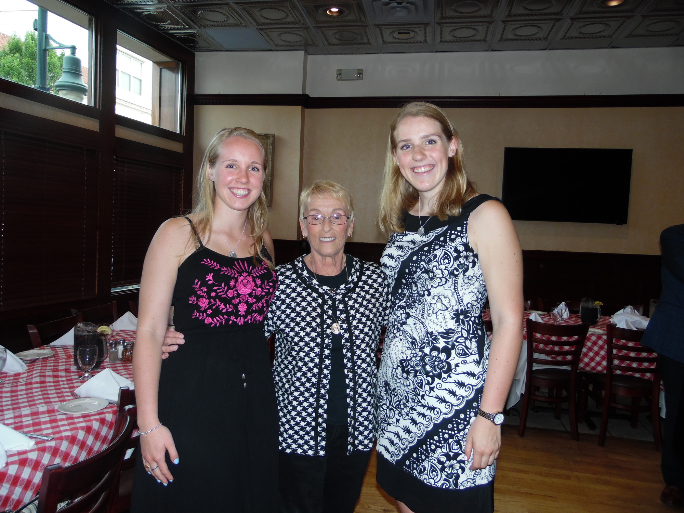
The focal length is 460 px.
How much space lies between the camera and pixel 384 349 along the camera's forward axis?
159 cm

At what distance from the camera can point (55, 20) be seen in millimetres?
4734

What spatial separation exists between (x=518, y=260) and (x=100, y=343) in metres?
2.13

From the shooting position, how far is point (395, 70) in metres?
6.82

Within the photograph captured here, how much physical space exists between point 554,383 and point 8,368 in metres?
3.84

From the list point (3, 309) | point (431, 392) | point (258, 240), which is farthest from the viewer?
point (3, 309)

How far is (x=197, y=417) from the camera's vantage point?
4.82ft

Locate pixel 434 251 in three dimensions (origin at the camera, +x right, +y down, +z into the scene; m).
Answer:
(0.29, -0.01, 1.45)

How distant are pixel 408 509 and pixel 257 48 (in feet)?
22.1

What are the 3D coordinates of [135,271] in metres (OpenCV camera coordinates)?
(-2.67, 0.19, 5.99)

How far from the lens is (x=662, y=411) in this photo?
3.51 m

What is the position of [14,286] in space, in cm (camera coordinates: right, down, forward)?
(-315, 29, 446)

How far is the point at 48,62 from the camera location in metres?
4.71

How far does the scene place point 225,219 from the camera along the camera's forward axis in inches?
66.1

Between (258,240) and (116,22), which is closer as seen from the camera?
(258,240)

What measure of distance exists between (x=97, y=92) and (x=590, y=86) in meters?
6.33

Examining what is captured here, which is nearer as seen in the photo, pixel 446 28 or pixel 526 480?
pixel 526 480

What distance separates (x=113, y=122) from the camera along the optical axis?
536 cm

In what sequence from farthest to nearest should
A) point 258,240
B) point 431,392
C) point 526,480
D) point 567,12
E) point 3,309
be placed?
point 567,12 > point 3,309 > point 526,480 > point 258,240 > point 431,392

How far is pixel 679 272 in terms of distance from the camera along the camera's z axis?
258 centimetres

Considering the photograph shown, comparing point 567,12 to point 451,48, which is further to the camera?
point 451,48

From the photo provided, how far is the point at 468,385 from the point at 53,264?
4.87m

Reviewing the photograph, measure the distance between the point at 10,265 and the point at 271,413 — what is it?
408cm
